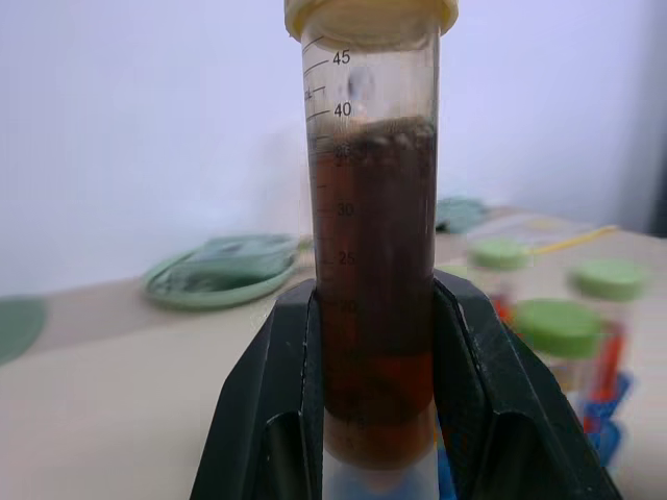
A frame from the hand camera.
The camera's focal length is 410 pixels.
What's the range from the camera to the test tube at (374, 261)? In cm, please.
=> ~7.8 cm
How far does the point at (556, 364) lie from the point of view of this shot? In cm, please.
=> ~16.8 cm
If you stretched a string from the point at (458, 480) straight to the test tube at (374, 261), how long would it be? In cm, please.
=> ~4.0 cm
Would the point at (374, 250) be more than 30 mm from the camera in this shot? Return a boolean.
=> true
